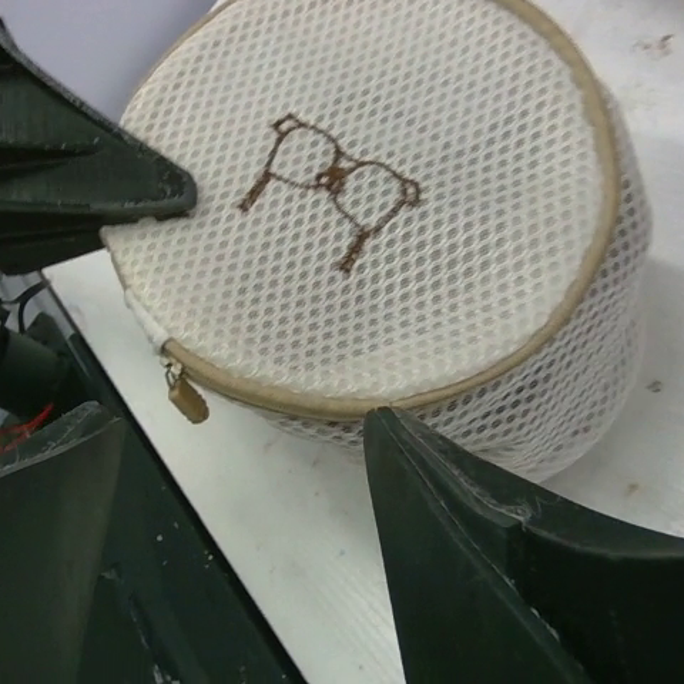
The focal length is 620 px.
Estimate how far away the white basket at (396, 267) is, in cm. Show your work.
Real span ≈ 14.2 cm
Edge pixels: (198, 182), (643, 260)
Span in pixels = √((643 − 198)² + (260 − 182)²) = 452 px
Distance from the camera = focal length × real span / span in pixels = 620 × 14.2 / 452 = 19.5 cm
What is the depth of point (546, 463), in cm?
23.5
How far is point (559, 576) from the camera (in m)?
0.06
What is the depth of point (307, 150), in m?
0.20
